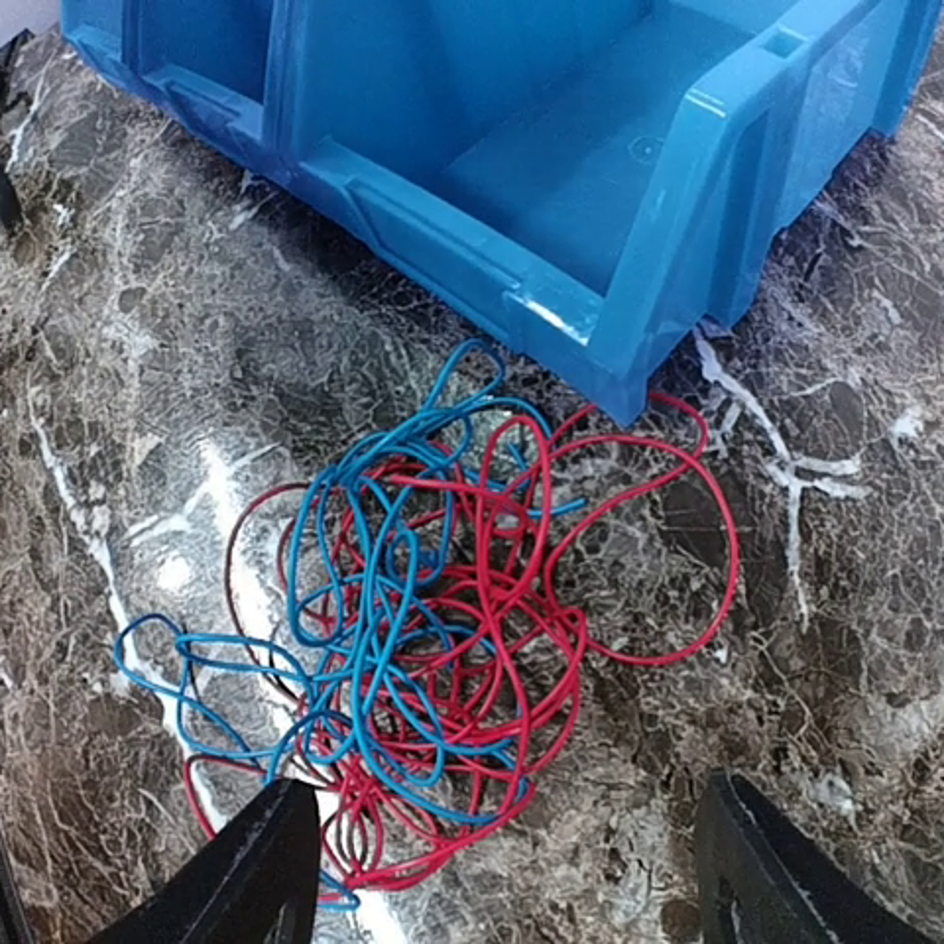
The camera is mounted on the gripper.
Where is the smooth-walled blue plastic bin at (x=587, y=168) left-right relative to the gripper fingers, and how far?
1.2 inches to the right
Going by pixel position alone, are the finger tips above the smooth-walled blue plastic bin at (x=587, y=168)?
no
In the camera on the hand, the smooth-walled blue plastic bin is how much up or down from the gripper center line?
3.5 inches up
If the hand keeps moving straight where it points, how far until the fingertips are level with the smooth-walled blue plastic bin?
8.5 inches
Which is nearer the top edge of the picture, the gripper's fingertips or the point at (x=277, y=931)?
the gripper's fingertips
